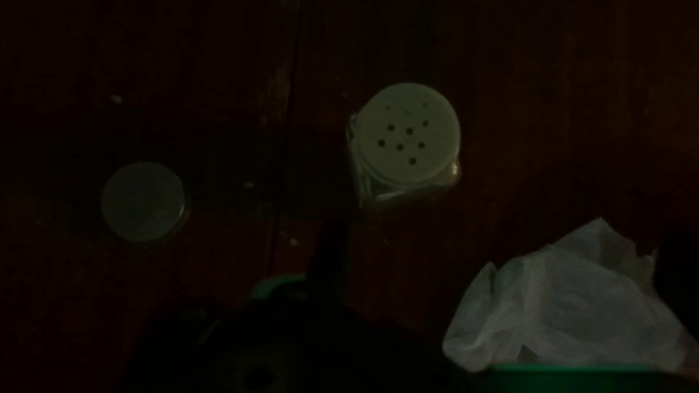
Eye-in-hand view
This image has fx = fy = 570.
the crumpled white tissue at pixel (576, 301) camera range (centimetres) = 30.5
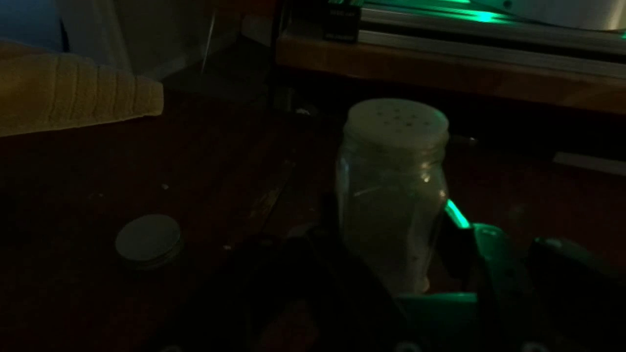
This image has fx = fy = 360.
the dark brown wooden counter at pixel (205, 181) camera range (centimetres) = 31.6
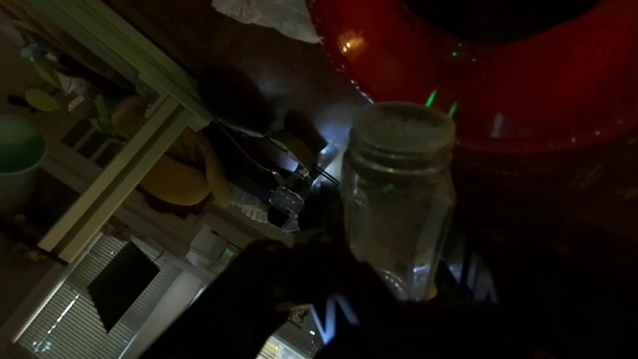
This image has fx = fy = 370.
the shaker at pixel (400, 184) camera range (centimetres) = 13.7
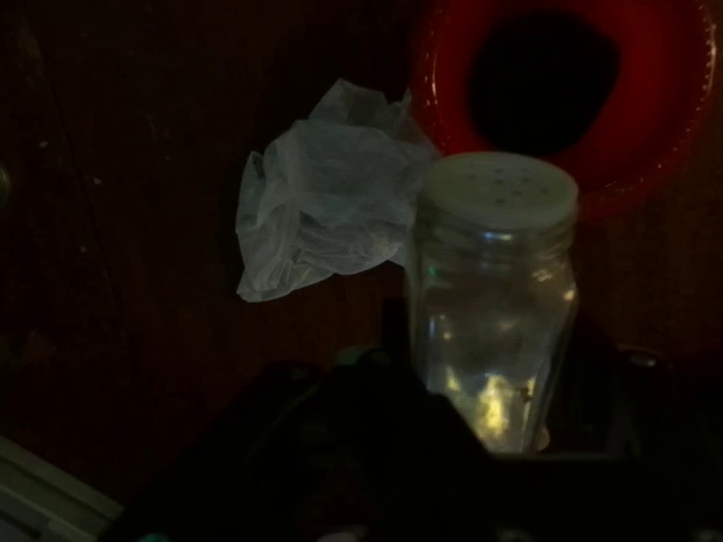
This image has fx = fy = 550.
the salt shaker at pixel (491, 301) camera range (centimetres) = 14.7
